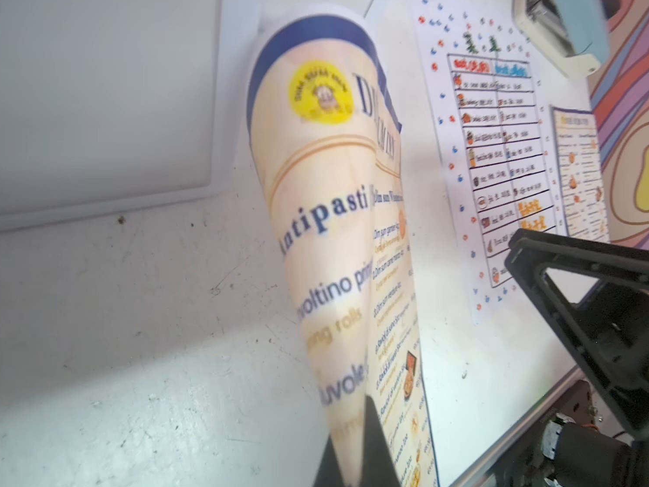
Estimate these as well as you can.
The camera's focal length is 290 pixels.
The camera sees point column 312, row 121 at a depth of 0.080m.
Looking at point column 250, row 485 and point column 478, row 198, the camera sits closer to point column 250, row 485.
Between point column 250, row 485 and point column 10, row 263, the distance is 0.156m.
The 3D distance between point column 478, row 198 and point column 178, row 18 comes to 0.275m.
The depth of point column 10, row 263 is 0.137m.
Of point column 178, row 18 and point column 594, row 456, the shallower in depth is point column 178, row 18.
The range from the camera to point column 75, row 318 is 0.145m.
